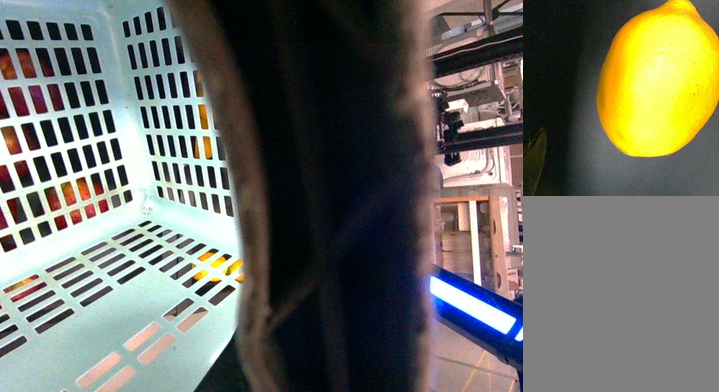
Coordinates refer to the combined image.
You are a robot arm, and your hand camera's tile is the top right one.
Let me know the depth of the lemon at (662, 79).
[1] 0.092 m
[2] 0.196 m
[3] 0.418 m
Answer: [1]
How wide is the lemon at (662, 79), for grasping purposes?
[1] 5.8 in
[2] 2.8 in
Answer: [2]
